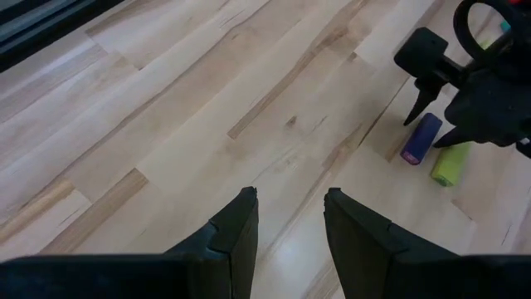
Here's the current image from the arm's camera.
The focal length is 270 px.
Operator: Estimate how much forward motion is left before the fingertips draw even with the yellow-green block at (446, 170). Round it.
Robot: 21 cm
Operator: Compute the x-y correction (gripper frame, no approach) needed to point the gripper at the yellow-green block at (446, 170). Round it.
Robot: right 21 cm; down 8 cm
